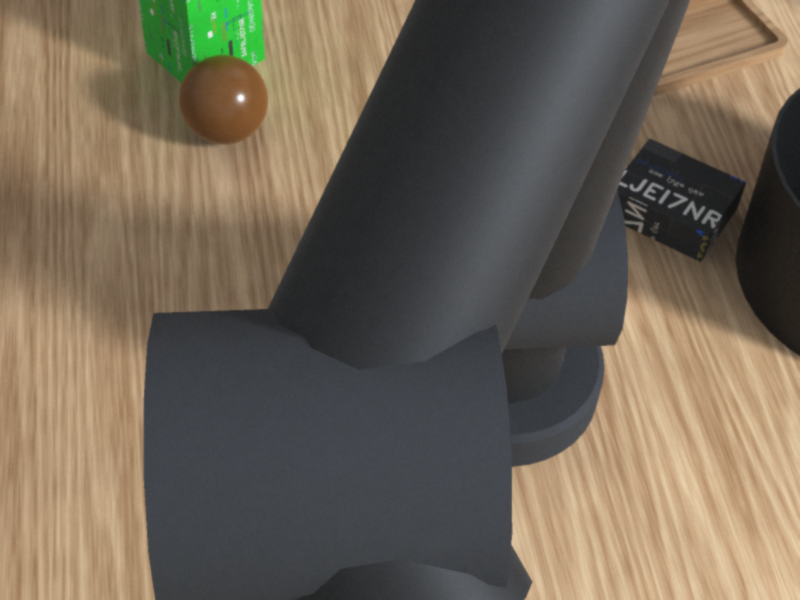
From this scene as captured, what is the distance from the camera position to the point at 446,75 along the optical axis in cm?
40.9

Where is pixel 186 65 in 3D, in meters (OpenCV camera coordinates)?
(-0.166, -0.182, 1.032)

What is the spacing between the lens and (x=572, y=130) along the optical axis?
1.364 feet

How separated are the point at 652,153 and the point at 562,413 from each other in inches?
9.95

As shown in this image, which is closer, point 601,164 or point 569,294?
point 601,164

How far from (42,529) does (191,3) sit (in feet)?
1.325

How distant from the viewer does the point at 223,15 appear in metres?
1.011

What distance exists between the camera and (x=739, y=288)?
37.09 inches

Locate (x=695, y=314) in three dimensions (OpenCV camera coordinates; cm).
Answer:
(20.6, 1.0, 92.6)

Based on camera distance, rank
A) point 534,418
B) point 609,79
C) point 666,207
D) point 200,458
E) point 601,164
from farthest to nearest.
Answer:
point 666,207, point 534,418, point 601,164, point 609,79, point 200,458

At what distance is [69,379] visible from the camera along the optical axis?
872mm

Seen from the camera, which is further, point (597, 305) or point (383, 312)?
point (597, 305)

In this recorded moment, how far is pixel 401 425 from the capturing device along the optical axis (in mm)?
396

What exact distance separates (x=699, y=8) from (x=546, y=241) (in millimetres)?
772

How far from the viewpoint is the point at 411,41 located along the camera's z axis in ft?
1.389

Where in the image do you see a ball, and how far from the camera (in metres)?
(223, 99), 0.965 metres

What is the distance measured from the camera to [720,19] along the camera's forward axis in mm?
1126

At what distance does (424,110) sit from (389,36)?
2.331 ft
